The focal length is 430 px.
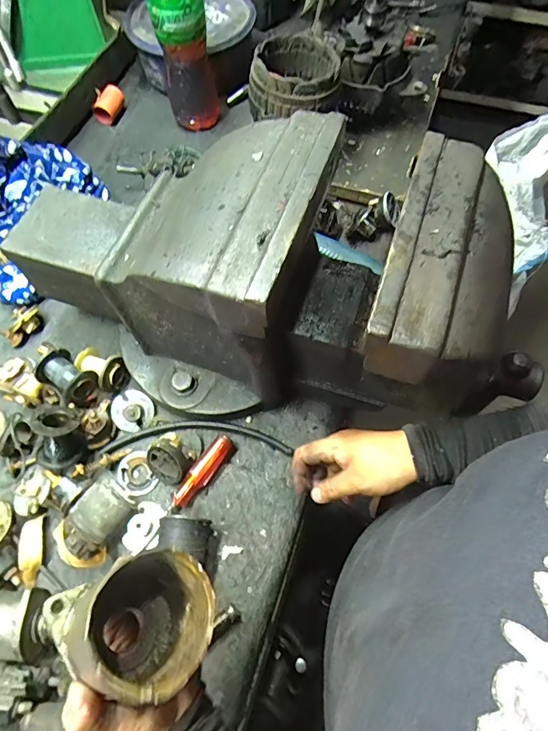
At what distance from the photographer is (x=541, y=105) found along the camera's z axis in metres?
1.851

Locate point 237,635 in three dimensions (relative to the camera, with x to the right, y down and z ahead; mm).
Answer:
(-36, 273, 437)

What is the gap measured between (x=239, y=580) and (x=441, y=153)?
449mm

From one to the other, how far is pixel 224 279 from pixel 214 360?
19.9 cm

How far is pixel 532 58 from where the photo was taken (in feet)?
5.232

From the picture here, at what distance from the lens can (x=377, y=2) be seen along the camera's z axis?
0.612 metres

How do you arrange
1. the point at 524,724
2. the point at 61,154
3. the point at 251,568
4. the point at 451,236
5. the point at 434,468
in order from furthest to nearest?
the point at 61,154, the point at 251,568, the point at 434,468, the point at 451,236, the point at 524,724

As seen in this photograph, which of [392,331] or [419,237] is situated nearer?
[392,331]

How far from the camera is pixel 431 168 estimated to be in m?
0.327

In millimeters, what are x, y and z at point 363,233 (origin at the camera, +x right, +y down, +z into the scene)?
(135, -199, 646)

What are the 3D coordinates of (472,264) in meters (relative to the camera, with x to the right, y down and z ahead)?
(0.143, -0.073, 0.308)

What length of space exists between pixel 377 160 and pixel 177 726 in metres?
0.737

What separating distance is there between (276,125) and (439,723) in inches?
16.23

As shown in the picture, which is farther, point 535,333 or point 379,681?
point 535,333

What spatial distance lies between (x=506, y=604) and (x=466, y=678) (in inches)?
1.41

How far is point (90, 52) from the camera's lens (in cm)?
90.4

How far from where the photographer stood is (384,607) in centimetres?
26.3

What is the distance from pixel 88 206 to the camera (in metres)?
0.485

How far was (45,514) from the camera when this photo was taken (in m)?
0.493

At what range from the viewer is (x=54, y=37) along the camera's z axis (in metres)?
0.873

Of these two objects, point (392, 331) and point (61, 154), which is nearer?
point (392, 331)

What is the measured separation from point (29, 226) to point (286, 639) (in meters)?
0.787

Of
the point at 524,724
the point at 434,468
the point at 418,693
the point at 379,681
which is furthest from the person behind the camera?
the point at 434,468
